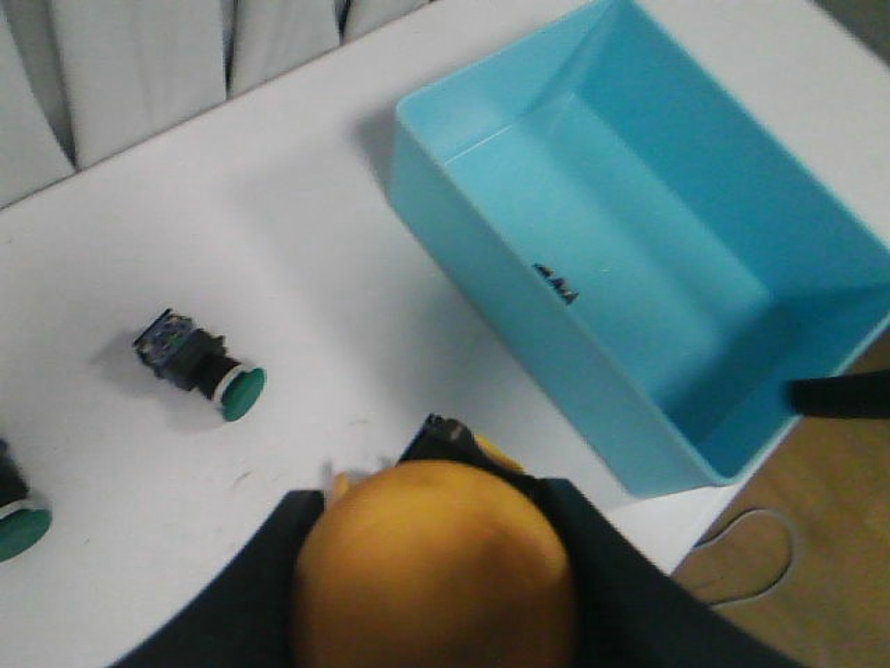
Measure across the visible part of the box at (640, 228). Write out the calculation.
True size ~ 25.6 cm
Edges: (507, 342), (761, 126)
Size in the image = sqrt((761 - 507)**2 + (342 - 126)**2) = 333 px
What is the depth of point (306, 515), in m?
0.113
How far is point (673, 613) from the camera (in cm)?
8.2
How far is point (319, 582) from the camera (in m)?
0.097
